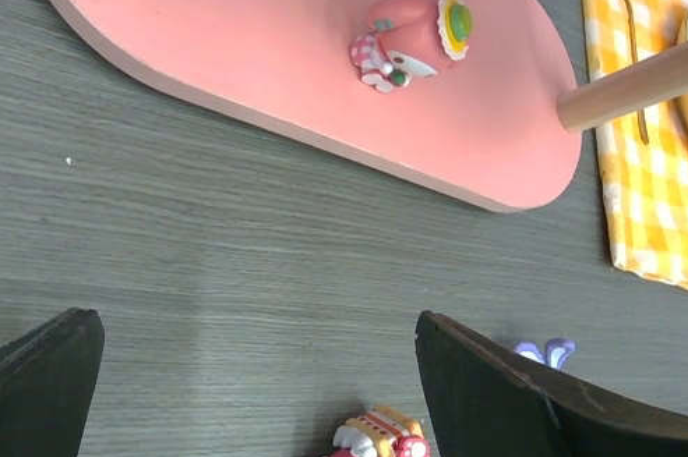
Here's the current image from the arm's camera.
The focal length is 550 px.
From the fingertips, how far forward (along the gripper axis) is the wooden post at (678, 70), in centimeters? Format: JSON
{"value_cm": 21.3}
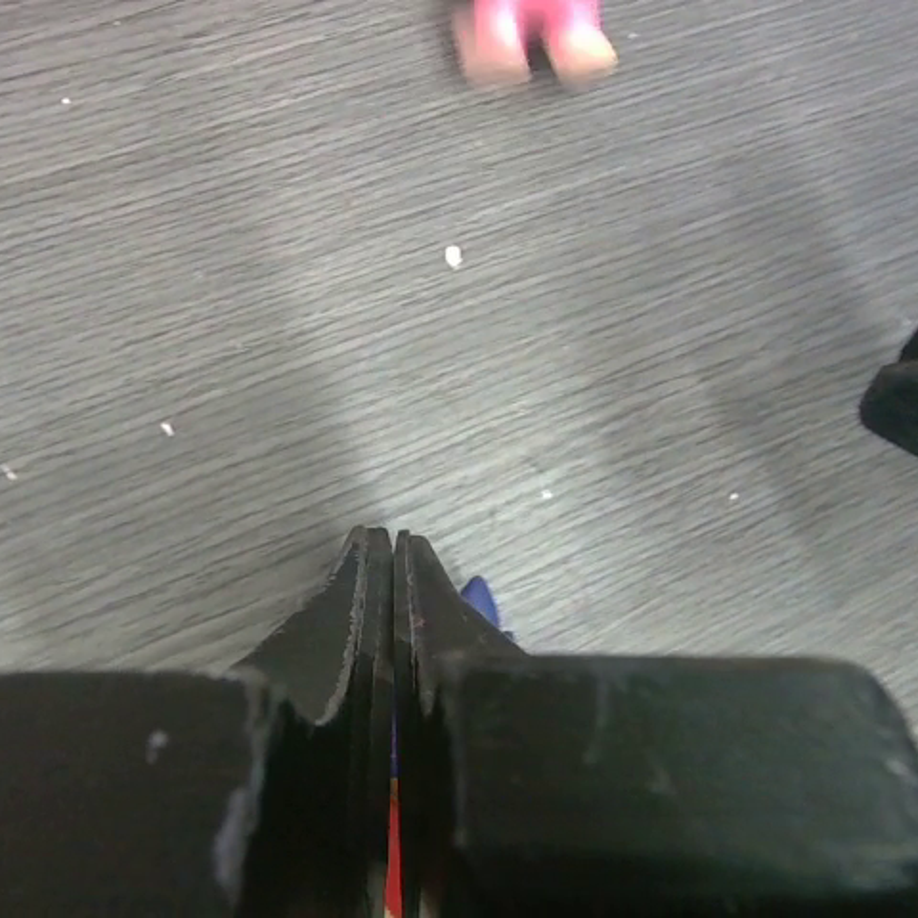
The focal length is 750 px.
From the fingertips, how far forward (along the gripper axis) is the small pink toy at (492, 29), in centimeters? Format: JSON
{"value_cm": 11.9}
